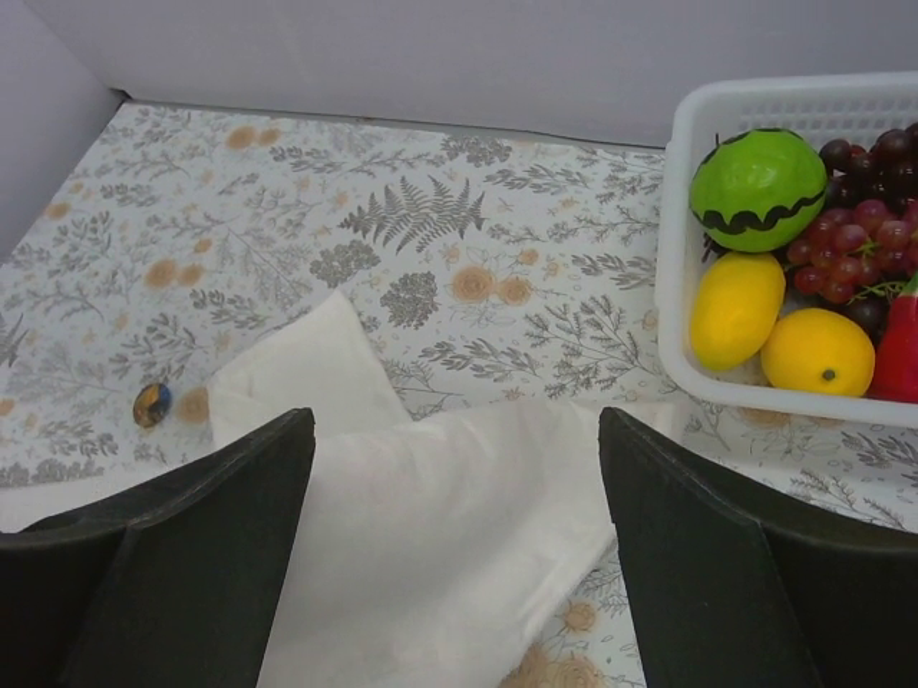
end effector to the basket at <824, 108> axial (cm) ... 32
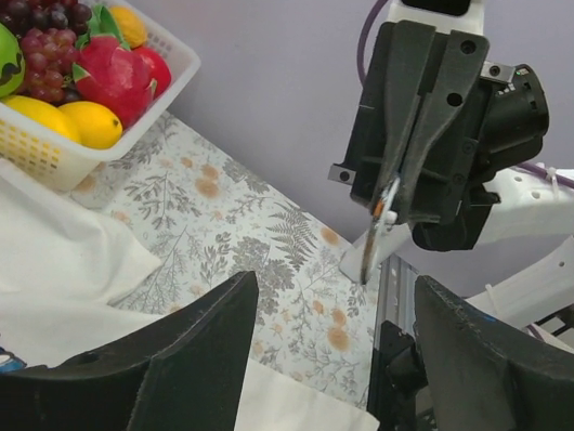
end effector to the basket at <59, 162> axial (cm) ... 25
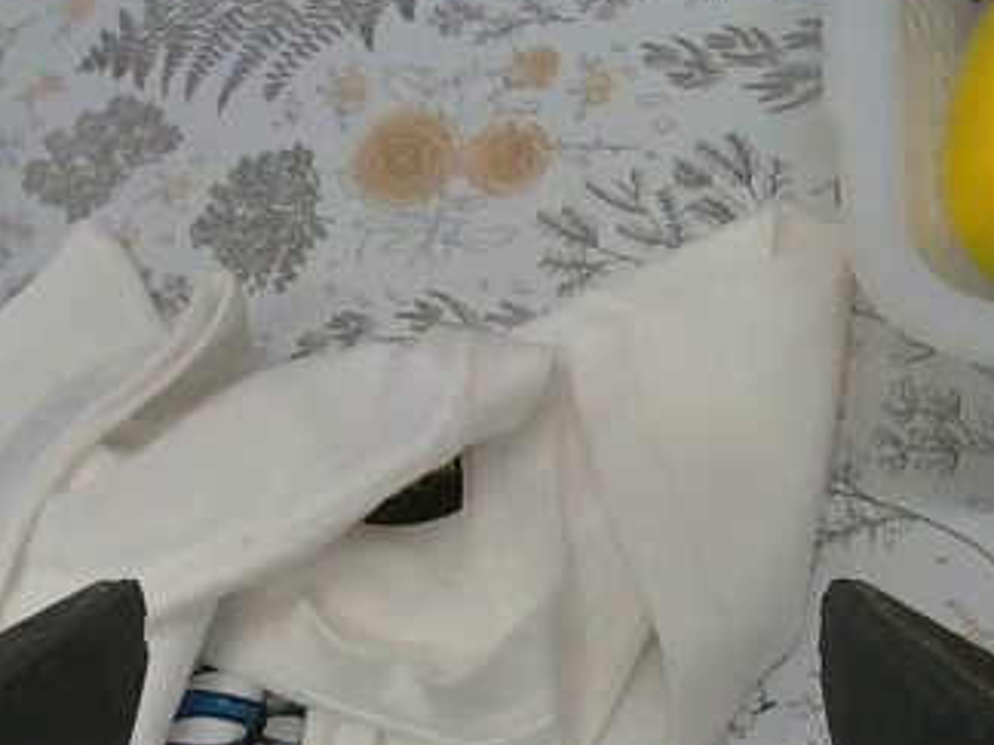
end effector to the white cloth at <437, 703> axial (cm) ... 8
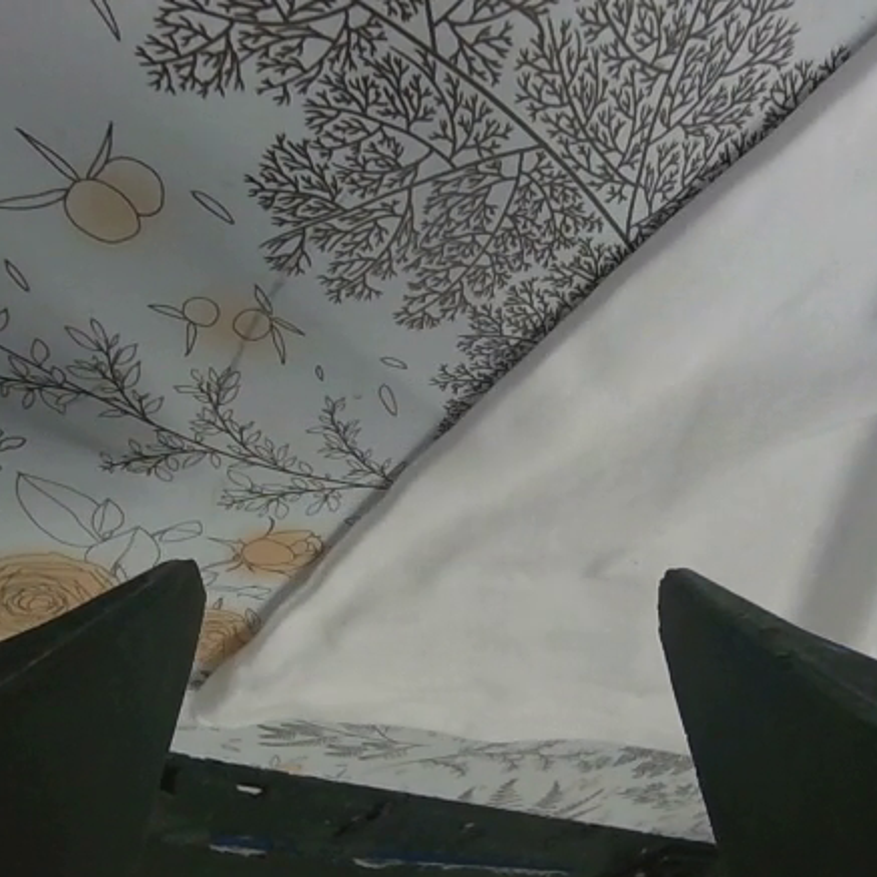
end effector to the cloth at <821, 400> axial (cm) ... 6
